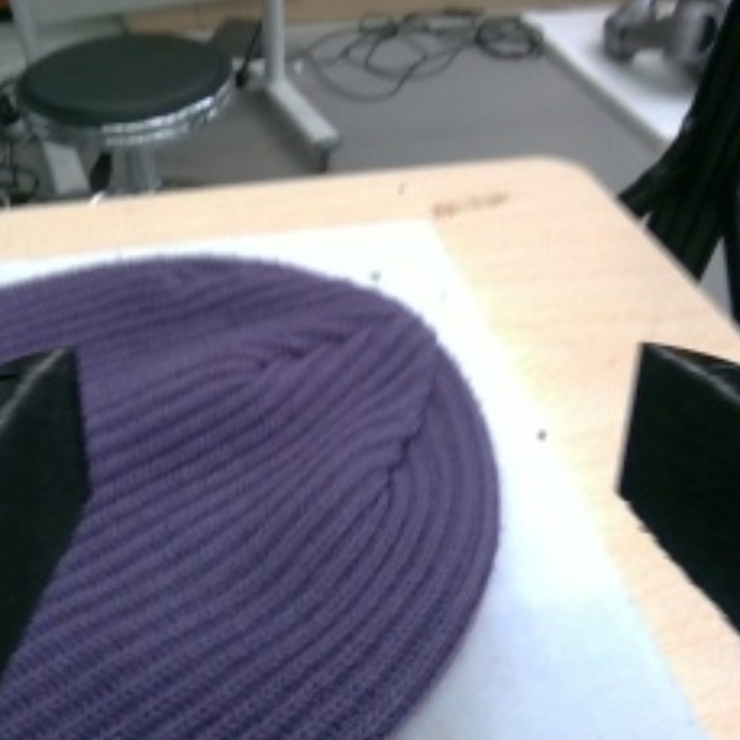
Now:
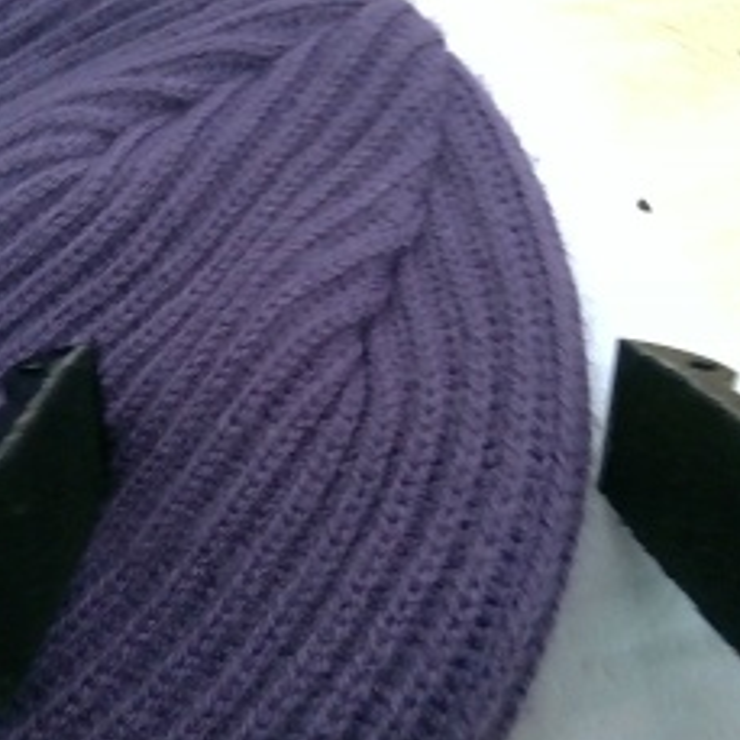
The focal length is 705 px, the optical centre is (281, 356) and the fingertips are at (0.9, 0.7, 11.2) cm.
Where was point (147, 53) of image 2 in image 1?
[280, 324]
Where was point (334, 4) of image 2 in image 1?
[379, 314]
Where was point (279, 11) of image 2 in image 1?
[351, 313]
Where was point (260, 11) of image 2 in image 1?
[341, 312]
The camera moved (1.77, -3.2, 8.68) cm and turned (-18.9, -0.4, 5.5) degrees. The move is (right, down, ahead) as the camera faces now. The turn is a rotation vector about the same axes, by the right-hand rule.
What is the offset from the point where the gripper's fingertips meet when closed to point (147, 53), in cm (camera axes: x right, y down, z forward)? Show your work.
In image 1: (280, 324)
Lens distortion: small
With the camera's turn undone = (280, 324) rotated by (18.9, 0.4, -5.5) degrees = (270, 79)
Disparity in x = 270 - 147 = 123 px
Pixels from centre = 270 - 281 = -11 px
Depth = (focal length * move right - pixels from centre * move ahead) / disparity = (705 * 1.77 - (-11) * 8.68) / 123 = (1247.85 - (-95.48)) / 123 = 1343.33 / 123 = 10.9 cm
Right of the camera = (x - centre x) * depth / focal length = (147 - 281) * 10.9 / 705 = -2.1 cm
Down from the camera = (y - centre y) * depth / focal length = (53 - 356) * 10.9 / 705 = -4.7 cm
Offset = (right, down, depth) - fingertips = (-2.1, -4.7, 10.9) - (0.9, 0.7, 11.2) = (-3.0, -5.4, -0.3) cm
Between the fingers? no
